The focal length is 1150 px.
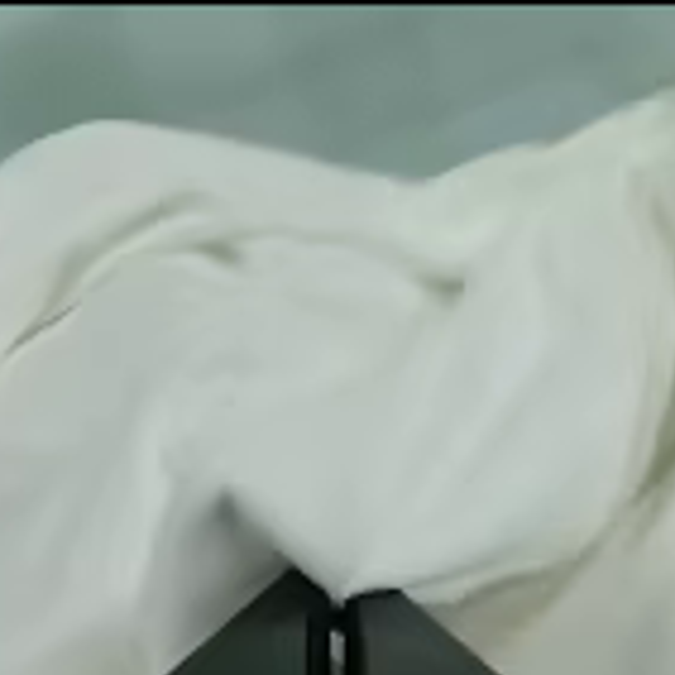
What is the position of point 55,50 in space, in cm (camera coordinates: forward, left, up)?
(31.4, 7.5, 7.6)

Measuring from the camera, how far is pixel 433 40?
0.329 metres

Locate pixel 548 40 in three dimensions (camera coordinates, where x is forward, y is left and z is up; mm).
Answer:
(333, -60, 84)

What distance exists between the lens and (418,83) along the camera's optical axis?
326 millimetres

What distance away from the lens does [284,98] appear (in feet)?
1.053

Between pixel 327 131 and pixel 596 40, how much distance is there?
8.3 cm

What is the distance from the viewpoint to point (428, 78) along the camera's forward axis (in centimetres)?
32.7

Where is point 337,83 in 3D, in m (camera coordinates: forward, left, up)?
(0.323, 0.000, 0.070)

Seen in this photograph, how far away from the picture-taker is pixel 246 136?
1.045 feet

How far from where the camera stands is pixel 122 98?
0.316 m

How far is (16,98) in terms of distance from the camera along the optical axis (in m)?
0.312

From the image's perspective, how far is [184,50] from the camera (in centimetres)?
31.8

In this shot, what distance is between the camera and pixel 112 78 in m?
0.316
